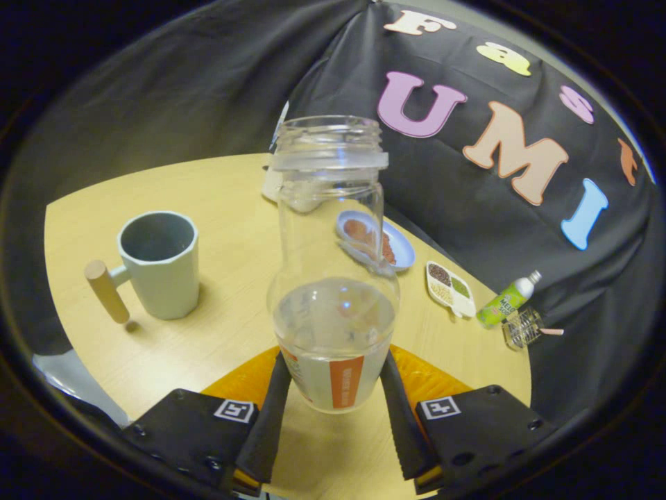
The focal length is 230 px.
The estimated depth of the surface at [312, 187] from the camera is 7.3 cm.
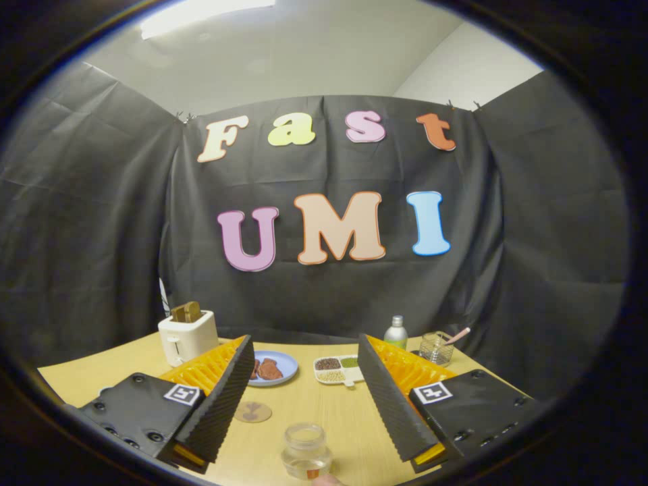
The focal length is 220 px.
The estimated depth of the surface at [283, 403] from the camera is 35.3 cm.
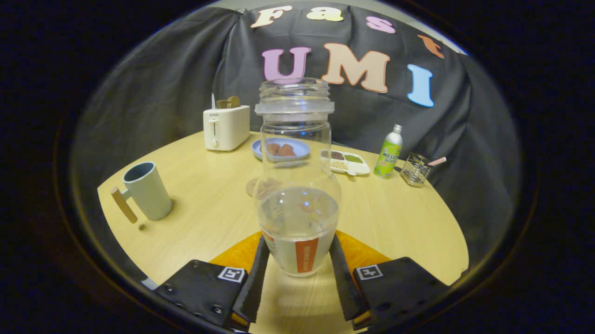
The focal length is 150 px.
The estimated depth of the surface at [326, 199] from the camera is 9.0 cm.
